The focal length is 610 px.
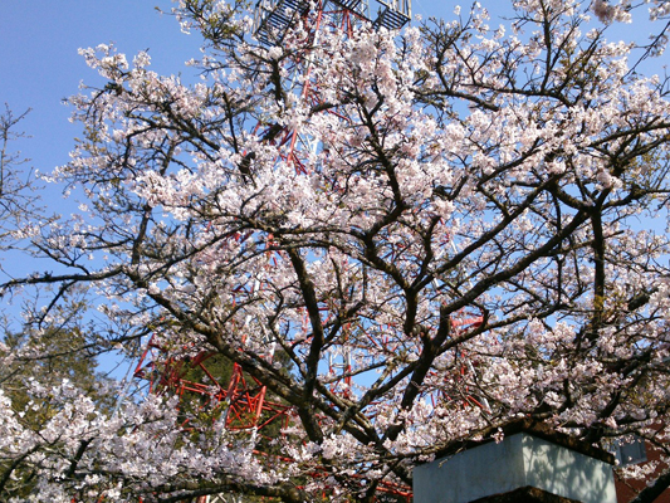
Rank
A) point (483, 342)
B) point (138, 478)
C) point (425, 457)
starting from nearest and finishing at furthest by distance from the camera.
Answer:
1. point (425, 457)
2. point (138, 478)
3. point (483, 342)

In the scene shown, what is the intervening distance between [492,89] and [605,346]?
3283 millimetres

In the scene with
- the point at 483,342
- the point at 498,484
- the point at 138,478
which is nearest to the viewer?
the point at 498,484

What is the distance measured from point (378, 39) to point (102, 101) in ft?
11.4

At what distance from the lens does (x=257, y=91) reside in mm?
7166

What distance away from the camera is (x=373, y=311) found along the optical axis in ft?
23.9

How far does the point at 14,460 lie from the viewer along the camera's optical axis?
5211 mm

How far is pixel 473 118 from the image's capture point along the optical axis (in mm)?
6208

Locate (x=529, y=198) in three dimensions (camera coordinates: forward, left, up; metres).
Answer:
(5.59, -1.79, 0.49)

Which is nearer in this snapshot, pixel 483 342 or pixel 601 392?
pixel 601 392

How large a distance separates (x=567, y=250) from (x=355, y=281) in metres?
2.43

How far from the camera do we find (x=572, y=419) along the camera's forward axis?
5251mm

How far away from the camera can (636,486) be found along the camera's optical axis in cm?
1121

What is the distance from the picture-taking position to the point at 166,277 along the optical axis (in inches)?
235

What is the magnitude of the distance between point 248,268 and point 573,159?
3.55m

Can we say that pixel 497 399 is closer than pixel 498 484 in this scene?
No

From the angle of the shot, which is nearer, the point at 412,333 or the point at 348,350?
the point at 412,333

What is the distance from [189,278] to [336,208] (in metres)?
1.68

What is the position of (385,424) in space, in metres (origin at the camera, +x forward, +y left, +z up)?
(6.38, -0.53, -1.82)

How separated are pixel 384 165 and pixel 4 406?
4.33m

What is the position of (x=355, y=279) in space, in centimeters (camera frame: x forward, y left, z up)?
(714, -24, -33)

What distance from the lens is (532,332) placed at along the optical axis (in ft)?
20.1

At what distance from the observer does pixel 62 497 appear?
5258 millimetres
